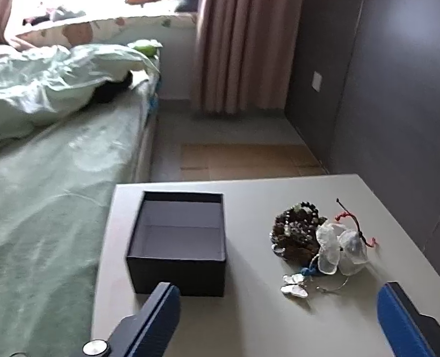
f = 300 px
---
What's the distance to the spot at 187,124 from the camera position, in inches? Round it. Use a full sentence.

The spot at 187,124 has a depth from the camera of 70 inches.

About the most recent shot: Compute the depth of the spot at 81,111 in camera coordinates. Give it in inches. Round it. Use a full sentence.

In camera coordinates, the spot at 81,111 has a depth of 30 inches.

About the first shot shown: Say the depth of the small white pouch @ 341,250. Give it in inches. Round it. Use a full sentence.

In camera coordinates, the small white pouch @ 341,250 has a depth of 13 inches.

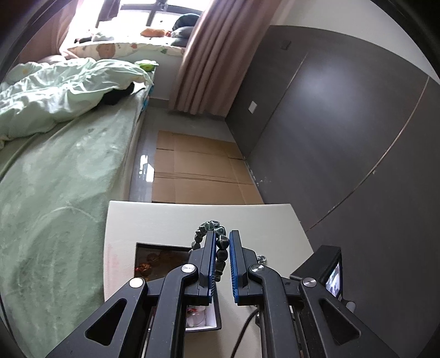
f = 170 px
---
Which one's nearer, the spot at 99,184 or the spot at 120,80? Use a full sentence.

Comparing how far the spot at 99,184 and the spot at 120,80 are from the camera, the nearer is the spot at 99,184.

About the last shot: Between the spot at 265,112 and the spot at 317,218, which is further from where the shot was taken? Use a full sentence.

Of the spot at 317,218 and the spot at 265,112, the one farther from the camera is the spot at 265,112.

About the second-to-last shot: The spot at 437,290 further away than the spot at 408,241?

no

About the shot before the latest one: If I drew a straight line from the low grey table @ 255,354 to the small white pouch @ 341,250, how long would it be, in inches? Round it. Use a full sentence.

A string stretched from the low grey table @ 255,354 to the small white pouch @ 341,250 would measure 6 inches.

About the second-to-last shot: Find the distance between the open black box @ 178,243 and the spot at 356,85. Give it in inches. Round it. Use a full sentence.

Between the open black box @ 178,243 and the spot at 356,85, the distance is 41 inches.

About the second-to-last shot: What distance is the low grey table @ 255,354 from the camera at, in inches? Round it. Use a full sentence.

The estimated depth of the low grey table @ 255,354 from the camera is 10 inches.

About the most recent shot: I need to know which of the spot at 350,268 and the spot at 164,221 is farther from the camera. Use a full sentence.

Between the spot at 350,268 and the spot at 164,221, the one lying at greater depth is the spot at 350,268.

